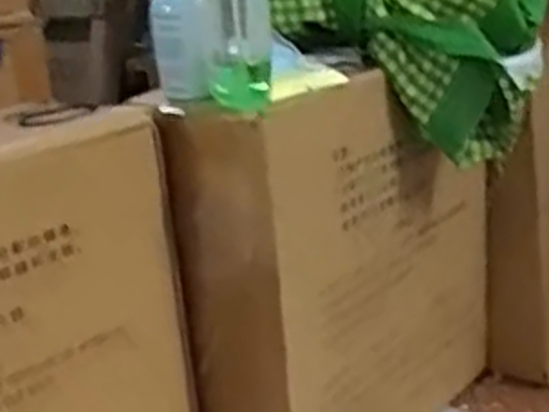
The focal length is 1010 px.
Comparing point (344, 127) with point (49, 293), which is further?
point (344, 127)

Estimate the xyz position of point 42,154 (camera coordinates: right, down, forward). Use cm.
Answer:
(-12.2, -2.7, 52.7)

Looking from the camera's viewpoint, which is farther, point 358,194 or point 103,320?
point 358,194

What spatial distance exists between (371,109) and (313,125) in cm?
6.8

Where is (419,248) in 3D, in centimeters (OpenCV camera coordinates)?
(10.3, 3.0, 72.0)

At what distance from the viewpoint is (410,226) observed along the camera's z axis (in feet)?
2.33

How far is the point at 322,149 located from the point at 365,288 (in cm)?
11.2

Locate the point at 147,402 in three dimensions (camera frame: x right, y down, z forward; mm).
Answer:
(-76, 117, 601)

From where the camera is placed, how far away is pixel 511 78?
0.64m

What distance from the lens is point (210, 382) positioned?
2.071 feet

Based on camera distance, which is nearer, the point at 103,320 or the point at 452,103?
the point at 103,320

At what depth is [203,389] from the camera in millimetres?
632

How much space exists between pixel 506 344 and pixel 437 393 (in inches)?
3.95

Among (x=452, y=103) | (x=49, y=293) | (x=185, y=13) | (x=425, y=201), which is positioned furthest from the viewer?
(x=425, y=201)

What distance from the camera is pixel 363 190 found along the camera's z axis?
644 mm

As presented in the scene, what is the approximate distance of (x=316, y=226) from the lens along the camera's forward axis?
0.60m

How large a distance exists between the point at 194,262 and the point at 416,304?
0.19 metres

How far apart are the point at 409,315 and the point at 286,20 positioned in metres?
0.22

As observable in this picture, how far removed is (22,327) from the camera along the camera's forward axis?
21.08 inches

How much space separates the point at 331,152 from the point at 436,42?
0.349ft

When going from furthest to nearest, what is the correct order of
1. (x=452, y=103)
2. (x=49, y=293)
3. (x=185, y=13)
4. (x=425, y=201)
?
(x=425, y=201)
(x=452, y=103)
(x=185, y=13)
(x=49, y=293)

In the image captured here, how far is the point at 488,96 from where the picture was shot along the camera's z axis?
658 millimetres

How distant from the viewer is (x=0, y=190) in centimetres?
51.0
